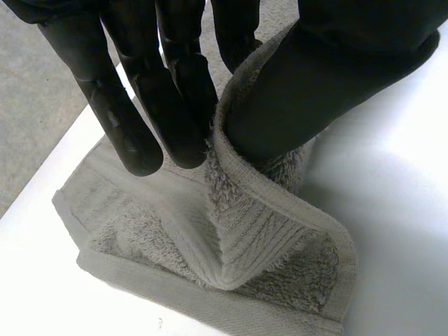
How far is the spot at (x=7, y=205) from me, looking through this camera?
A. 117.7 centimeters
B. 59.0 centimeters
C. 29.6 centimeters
B.
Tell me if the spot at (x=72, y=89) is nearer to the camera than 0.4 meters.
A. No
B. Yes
A.
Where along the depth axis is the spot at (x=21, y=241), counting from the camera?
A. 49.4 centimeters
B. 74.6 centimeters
A.
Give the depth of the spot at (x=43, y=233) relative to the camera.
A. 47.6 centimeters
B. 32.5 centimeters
A.
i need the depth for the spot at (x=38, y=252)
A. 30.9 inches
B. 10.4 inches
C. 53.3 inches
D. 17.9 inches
D.
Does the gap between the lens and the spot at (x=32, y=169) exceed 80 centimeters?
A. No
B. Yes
A.
